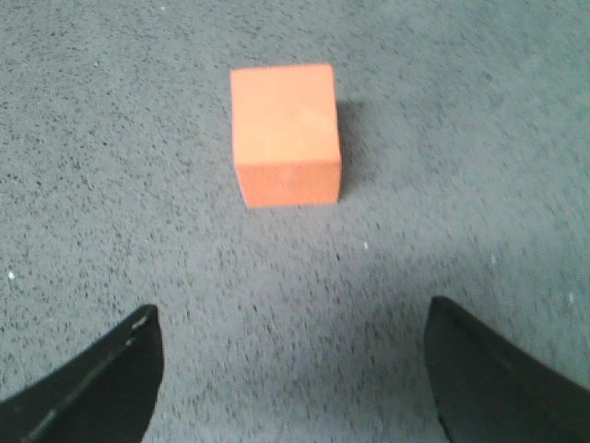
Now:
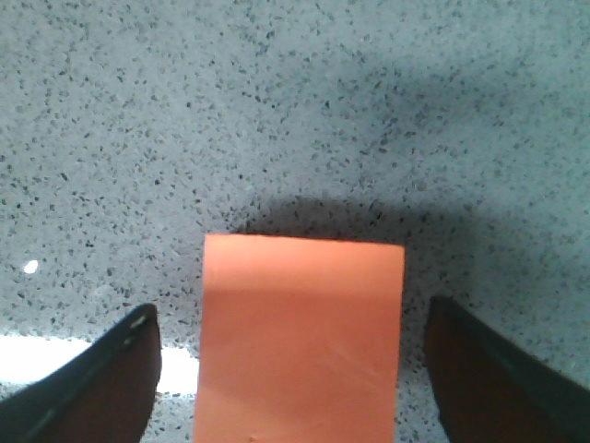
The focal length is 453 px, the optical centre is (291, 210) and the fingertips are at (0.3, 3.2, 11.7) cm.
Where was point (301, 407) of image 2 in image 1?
[289, 139]
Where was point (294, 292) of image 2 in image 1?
[279, 89]
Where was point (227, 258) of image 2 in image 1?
[243, 80]
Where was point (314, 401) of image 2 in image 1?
[295, 135]
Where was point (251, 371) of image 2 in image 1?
[261, 126]
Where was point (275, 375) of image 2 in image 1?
[273, 126]
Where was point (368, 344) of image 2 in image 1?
[319, 107]
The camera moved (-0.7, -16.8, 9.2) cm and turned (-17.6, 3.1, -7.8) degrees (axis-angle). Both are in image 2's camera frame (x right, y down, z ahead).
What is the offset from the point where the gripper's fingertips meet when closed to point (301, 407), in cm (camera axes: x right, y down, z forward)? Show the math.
Match in image 1: (289, 139)
Lens distortion: small
Corrected for the turn = (289, 139) rotated by (17.6, -3.1, 7.8) degrees = (284, -17)
Disparity in y = -17 - 407 = -424 px
Pixels from centre = -17 - 210 = -227 px
Depth = (focal length * move down - pixels from centre * move ahead) / disparity = (453 * (-16.8) - (-227) * 9.2) / (-424) = (-7610.4 - (-2088.4)) / (-424) = -5522 / (-424) = 13.0 cm
Right of the camera = (x - centre x) * depth / focal length = (301 - 291) * 13.0 / 453 = 0.3 cm
Down from the camera = (y - centre y) * depth / focal length = (407 - 210) * 13.0 / 453 = 5.7 cm
Offset = (right, down, depth) - fingertips = (0.3, 5.7, 13.0) - (0.3, 3.2, 11.7) = (0.0, 2.5, 1.3) cm
Between the fingers? no
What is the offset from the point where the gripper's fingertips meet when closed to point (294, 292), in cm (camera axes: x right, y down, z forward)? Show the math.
Match in image 1: (279, 89)
Lens distortion: small
Corrected for the turn = (279, 89) rotated by (17.6, -3.1, 7.8) degrees = (280, -82)
Disparity in y = -82 - 292 = -374 px
Pixels from centre = -82 - 210 = -292 px
Depth = (focal length * move down - pixels from centre * move ahead) / disparity = (453 * (-16.8) - (-292) * 9.2) / (-374) = (-7610.4 - (-2686.4)) / (-374) = -4924 / (-374) = 13.2 cm
Right of the camera = (x - centre x) * depth / focal length = (294 - 291) * 13.2 / 453 = 0.1 cm
Down from the camera = (y - centre y) * depth / focal length = (292 - 210) * 13.2 / 453 = 2.4 cm
Offset = (right, down, depth) - fingertips = (0.1, 2.4, 13.2) - (0.3, 3.2, 11.7) = (-0.2, -0.8, 1.5) cm
Between the fingers? no
